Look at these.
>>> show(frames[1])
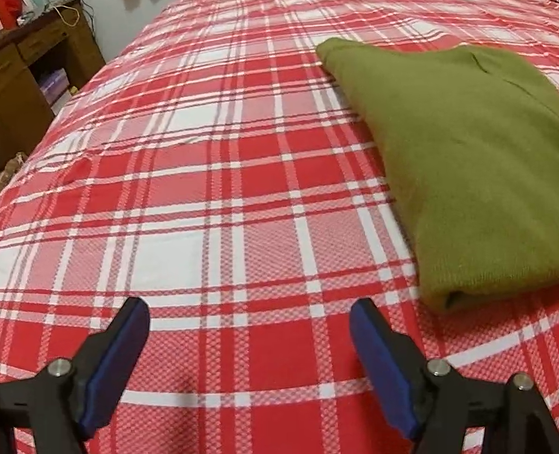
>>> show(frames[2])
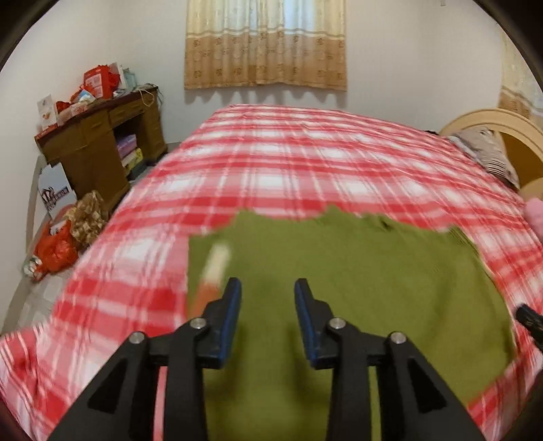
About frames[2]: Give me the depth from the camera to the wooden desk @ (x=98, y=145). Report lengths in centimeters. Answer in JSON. {"estimate_cm": 96}
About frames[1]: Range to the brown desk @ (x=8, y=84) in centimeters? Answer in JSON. {"estimate_cm": 96}
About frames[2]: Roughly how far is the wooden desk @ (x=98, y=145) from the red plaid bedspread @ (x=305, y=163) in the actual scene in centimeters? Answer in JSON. {"estimate_cm": 139}
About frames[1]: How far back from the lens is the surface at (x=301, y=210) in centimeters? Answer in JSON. {"estimate_cm": 19}
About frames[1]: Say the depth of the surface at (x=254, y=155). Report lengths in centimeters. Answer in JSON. {"estimate_cm": 23}
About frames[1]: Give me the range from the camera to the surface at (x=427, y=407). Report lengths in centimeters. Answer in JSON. {"estimate_cm": 7}
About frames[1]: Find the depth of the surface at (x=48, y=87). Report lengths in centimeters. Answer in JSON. {"estimate_cm": 131}
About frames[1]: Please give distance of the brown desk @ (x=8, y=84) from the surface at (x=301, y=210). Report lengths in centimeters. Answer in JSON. {"estimate_cm": 156}
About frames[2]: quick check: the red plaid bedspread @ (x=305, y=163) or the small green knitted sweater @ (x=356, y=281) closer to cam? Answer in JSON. {"estimate": "small green knitted sweater"}
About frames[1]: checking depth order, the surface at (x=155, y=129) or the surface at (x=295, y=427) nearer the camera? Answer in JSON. {"estimate": "surface at (x=295, y=427)"}
